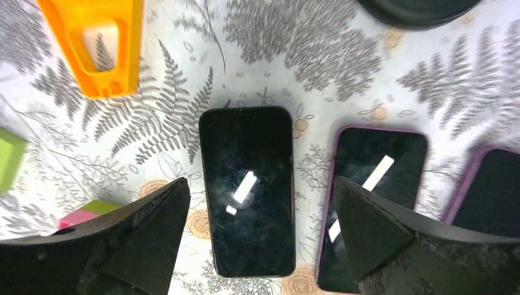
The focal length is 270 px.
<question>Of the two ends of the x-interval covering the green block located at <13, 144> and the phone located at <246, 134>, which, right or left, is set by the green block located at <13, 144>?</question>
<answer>left</answer>
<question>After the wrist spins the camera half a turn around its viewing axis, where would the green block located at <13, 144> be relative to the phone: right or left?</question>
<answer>right</answer>
